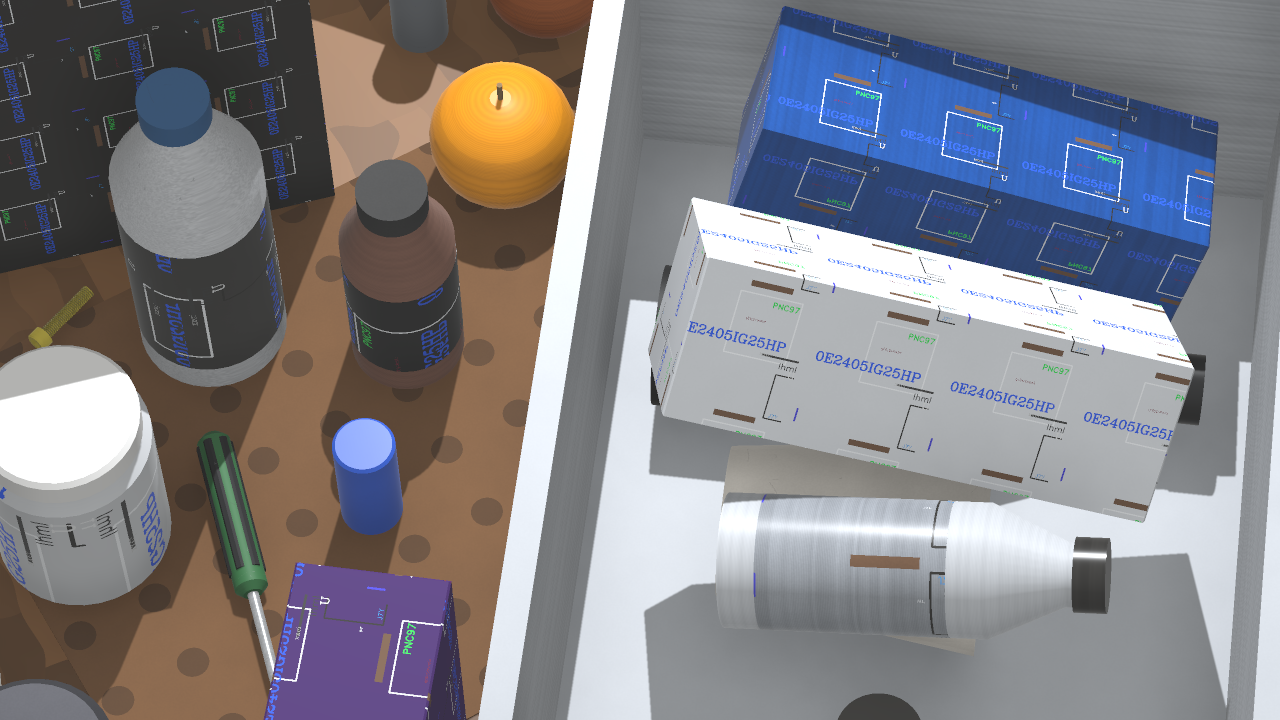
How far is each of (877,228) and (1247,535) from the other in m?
0.200

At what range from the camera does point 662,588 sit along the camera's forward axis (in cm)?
196.6

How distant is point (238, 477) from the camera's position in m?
1.987

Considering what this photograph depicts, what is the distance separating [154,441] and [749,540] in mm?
259

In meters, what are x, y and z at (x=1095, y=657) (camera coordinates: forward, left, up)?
(1.947, -0.190, -0.124)

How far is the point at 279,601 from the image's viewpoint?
1969 mm

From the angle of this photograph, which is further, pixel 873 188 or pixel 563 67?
pixel 563 67

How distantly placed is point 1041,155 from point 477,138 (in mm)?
249

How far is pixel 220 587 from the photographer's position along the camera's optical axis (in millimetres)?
1973

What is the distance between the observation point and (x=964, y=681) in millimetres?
1942

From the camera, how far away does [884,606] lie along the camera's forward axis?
183.6cm

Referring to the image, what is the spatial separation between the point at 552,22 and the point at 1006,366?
335 mm

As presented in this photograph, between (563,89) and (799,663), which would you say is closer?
(799,663)

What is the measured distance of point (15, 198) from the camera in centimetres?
200.5

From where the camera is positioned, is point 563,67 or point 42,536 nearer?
point 42,536

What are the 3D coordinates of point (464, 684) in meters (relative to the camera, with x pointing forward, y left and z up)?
(1.948, 0.073, -0.135)

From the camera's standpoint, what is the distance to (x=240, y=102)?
1.989m
